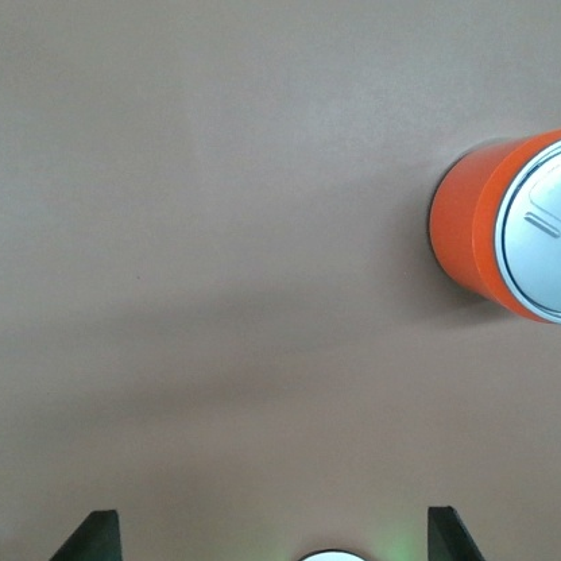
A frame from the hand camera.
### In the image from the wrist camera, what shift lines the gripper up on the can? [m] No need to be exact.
right by 0.22 meters, up by 0.11 meters

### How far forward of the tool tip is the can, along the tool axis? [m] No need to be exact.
0.29 meters

